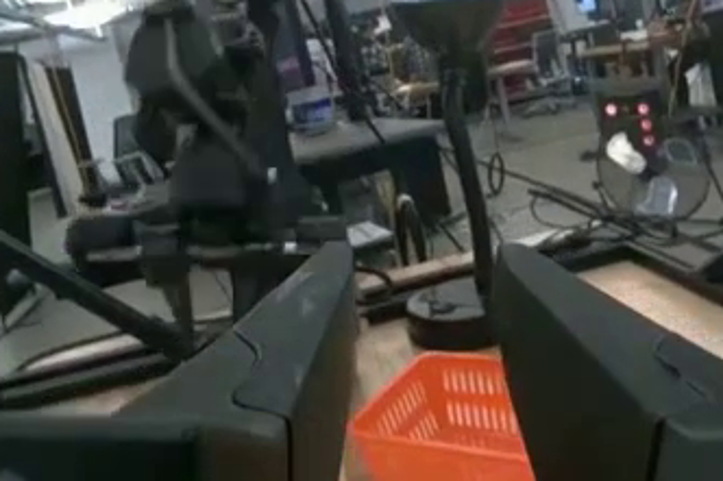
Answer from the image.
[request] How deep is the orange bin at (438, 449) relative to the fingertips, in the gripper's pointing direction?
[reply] 8.7 inches
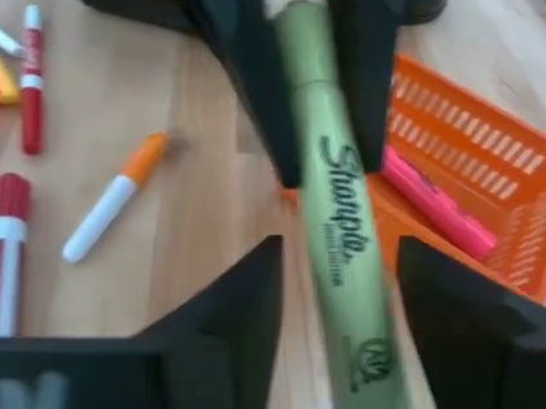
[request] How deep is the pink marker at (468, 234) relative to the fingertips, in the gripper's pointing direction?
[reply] 4.8 inches
